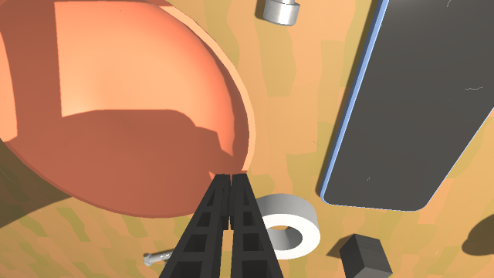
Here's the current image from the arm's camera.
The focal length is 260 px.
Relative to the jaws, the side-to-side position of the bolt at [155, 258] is eight centimetres to the left.
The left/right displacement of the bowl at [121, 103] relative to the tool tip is seven centimetres to the left.
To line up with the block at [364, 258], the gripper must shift right.
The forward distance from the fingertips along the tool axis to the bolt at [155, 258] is six centimetres.
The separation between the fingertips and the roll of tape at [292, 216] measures eight centimetres.
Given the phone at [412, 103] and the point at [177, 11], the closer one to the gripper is the point at [177, 11].
